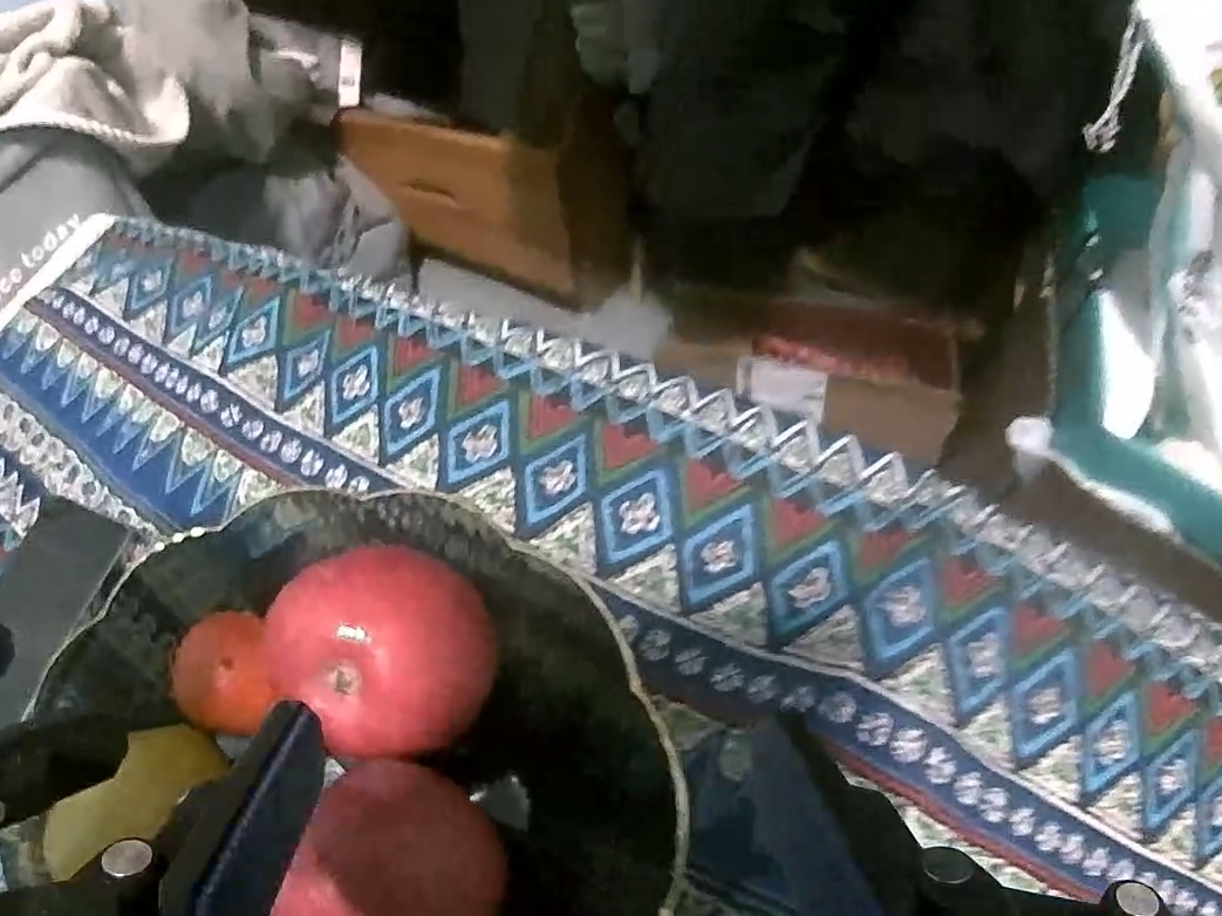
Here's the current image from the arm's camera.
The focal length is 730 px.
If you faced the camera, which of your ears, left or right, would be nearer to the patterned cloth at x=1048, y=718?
left
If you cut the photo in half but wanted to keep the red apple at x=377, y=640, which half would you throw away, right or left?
right
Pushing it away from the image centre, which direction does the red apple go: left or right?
left
